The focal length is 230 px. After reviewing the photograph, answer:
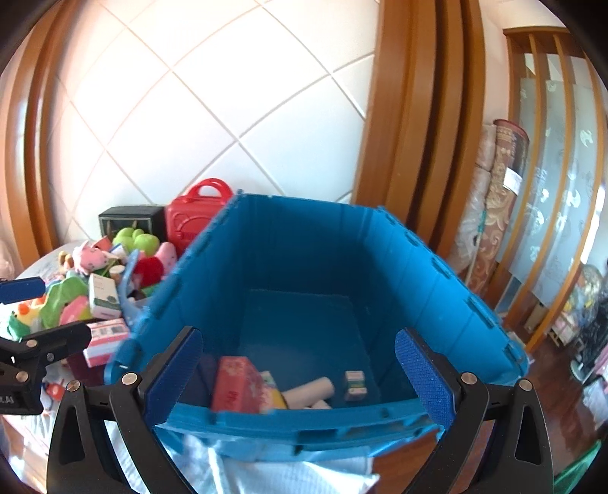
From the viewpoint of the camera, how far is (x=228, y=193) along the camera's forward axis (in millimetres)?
701

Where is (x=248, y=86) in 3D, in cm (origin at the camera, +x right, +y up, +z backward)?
(-17.9, 58.8, -62.9)

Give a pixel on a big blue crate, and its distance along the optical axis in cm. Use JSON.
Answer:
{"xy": [448, 289], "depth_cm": 30.6}

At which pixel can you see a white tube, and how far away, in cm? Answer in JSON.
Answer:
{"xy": [309, 388], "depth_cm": 38.0}

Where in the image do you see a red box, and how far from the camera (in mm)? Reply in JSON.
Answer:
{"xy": [234, 384], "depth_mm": 297}

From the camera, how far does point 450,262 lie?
86.7 cm

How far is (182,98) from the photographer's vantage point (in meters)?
0.61

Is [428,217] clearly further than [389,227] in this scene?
Yes

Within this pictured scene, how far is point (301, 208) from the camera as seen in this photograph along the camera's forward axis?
24.11 inches

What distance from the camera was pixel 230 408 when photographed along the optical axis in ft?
0.86

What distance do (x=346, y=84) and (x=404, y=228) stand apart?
586mm

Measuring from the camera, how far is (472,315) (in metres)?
0.25

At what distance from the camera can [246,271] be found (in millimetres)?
629

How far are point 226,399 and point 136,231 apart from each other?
2.234ft

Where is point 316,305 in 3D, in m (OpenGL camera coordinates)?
(0.045, -0.135, -0.670)

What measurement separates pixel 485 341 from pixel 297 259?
1.736 ft

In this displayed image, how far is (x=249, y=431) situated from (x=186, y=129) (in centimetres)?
88.0

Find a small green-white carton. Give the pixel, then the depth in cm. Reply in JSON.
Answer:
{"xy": [355, 384], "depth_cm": 40.9}

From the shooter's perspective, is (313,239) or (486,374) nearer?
(486,374)

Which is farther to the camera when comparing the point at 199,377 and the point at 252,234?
the point at 252,234

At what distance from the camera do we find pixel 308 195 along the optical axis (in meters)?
0.85
